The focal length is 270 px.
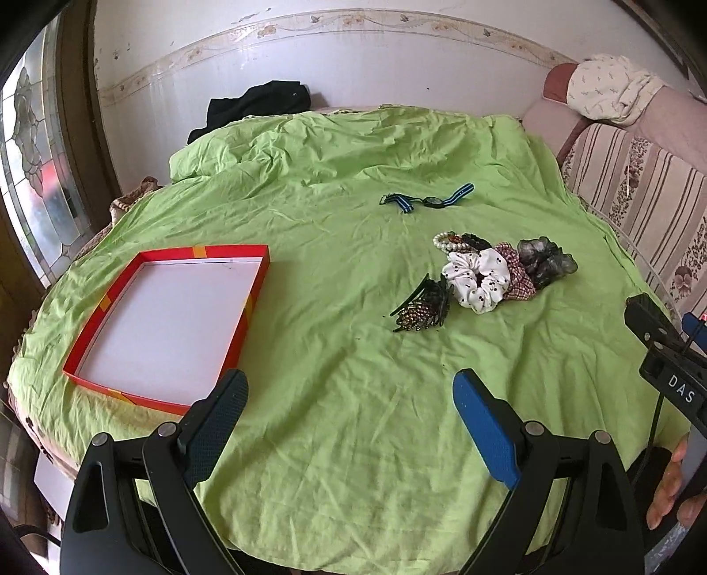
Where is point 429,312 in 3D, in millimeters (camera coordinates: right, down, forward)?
(88, 19, 298)

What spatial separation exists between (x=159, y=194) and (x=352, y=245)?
0.584m

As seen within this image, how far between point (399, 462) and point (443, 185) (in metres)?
0.597

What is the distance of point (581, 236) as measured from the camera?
0.424m

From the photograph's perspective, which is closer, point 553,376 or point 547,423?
point 547,423

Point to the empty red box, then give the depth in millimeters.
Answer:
[168,328], 291 millimeters

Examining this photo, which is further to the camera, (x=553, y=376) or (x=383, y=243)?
(x=383, y=243)

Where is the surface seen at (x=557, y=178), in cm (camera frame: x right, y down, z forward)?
(58.5, -33.3, 55.0)

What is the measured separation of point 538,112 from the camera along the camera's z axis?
2.083 feet

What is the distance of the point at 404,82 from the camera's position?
2.323 ft

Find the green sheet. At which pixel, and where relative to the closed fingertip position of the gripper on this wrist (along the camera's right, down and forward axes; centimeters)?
(332, 398), offset (-1.7, 6.0, 10.7)

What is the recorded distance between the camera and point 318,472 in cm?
18.7

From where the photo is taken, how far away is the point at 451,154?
0.581 meters

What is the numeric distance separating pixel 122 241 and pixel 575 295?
930 millimetres

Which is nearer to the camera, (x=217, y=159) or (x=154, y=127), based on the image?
(x=217, y=159)

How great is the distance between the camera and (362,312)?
0.324 metres

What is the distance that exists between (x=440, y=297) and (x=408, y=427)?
0.153 m

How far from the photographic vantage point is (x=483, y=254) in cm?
31.0

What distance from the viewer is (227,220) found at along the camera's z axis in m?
0.508
